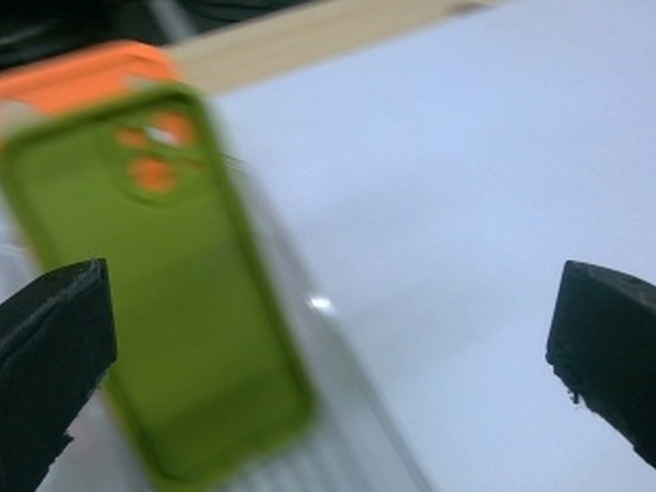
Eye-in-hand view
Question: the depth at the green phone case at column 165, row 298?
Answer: I'd estimate 17.6 centimeters.

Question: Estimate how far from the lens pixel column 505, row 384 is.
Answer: Close to 22.1 centimeters.

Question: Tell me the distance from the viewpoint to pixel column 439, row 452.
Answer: 20.3 centimeters or so.

